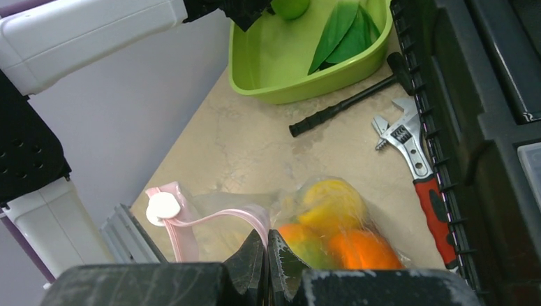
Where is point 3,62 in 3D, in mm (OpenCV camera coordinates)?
(-203, -69, 229)

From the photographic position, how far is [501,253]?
19.4 cm

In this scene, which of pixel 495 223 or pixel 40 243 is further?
pixel 40 243

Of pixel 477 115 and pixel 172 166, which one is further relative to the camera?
pixel 172 166

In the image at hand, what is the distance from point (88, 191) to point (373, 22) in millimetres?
616

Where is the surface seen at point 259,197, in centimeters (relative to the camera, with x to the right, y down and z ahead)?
(-1.9, 7.3, 50.2)

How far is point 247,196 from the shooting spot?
513 millimetres

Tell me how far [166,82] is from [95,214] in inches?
12.72

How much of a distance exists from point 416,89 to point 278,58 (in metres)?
0.334

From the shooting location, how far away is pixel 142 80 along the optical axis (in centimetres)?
60.0

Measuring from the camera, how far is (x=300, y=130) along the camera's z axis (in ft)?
1.642

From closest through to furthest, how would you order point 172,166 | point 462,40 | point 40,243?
1. point 462,40
2. point 40,243
3. point 172,166

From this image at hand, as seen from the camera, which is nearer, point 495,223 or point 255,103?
point 495,223

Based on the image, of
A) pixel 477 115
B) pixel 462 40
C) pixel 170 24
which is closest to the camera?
pixel 477 115

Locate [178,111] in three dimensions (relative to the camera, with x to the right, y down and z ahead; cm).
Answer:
(-20.6, -9.3, 67.7)

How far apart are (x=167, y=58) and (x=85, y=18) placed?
36.0 centimetres

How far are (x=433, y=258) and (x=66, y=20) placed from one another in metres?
0.441

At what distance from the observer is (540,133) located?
0.565 ft

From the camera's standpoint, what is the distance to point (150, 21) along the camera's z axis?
0.305 m

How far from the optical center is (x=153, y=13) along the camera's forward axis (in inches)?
12.01

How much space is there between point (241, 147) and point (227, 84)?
6.53 inches

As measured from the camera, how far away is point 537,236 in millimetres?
155

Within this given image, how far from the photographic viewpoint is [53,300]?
0.031 metres
